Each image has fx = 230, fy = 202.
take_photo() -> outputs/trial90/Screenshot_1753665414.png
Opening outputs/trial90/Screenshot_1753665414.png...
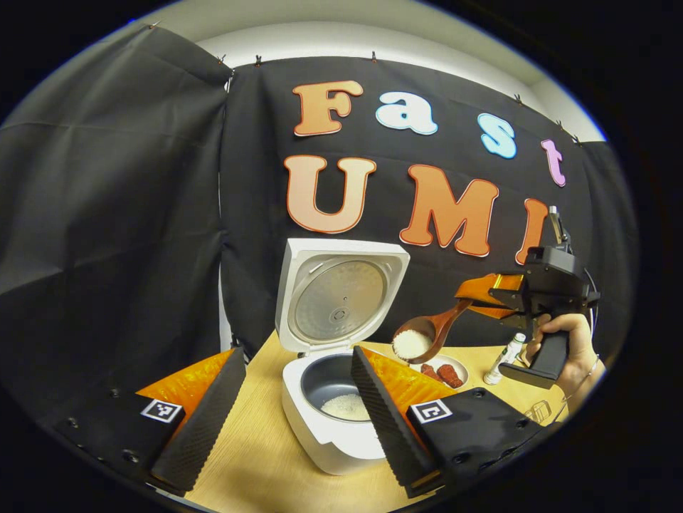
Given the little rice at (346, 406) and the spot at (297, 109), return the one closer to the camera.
little rice at (346, 406)
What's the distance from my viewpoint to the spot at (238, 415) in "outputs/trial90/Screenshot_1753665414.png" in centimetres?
32.1
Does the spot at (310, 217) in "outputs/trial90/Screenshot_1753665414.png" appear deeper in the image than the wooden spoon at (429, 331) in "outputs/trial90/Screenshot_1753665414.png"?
yes
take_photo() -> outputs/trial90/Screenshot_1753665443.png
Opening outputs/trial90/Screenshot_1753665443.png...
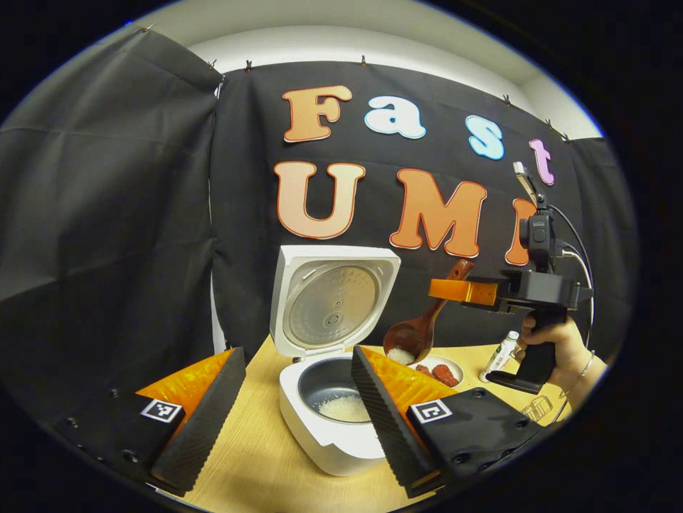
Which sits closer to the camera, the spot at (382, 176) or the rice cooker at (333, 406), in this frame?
rice cooker at (333, 406)
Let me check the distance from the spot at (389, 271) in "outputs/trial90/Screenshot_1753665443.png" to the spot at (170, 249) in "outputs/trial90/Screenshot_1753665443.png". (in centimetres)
66.1
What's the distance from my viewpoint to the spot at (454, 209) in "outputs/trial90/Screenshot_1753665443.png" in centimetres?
74.7
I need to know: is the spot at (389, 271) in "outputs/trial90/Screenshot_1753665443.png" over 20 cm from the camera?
yes
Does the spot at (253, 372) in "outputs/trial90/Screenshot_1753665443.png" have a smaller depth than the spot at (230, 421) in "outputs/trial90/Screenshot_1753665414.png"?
no
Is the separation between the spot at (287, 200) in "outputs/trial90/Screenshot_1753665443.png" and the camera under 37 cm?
no
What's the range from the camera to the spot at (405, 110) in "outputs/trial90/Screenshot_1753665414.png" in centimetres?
67.2
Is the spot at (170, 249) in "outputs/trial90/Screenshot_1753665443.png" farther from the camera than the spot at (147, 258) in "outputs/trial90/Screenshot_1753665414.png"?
yes
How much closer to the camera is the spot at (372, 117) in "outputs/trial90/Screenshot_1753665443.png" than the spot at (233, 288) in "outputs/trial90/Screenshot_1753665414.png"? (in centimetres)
15.0
